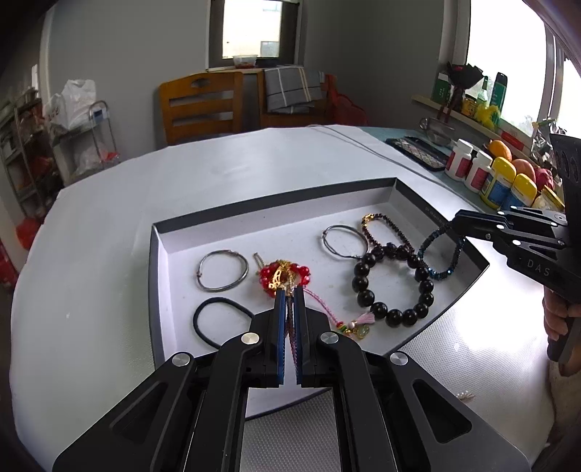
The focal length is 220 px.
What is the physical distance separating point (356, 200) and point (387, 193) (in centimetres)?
5.5

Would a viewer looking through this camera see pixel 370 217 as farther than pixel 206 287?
Yes

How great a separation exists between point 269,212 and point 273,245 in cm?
3.3

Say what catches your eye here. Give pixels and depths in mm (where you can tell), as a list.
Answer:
- shallow grey jewelry box (276, 202): 219 mm
- dark red bead bracelet (385, 229)
- black hair tie (222, 320)
- dark blue bead bracelet (441, 254)
- black bead bracelet (392, 287)
- pink string bracelet (327, 310)

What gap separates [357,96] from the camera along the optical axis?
1.057 meters

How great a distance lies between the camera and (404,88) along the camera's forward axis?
81.0cm

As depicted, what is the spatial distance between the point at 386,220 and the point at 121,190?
406 mm

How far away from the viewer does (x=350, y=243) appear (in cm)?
22.7

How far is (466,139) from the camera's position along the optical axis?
633 mm

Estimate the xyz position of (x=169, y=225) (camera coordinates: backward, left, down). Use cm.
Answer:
(-18.3, 11.0, -1.3)

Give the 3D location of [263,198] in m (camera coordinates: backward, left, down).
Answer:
(-0.210, 0.026, -0.040)

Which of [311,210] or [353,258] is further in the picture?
[311,210]

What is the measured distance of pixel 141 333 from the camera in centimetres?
14.2

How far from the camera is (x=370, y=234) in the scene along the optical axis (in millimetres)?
233

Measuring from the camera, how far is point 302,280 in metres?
0.185

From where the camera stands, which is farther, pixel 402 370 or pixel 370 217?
pixel 370 217

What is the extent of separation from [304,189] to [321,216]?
4.5 cm

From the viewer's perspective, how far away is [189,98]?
0.850 m
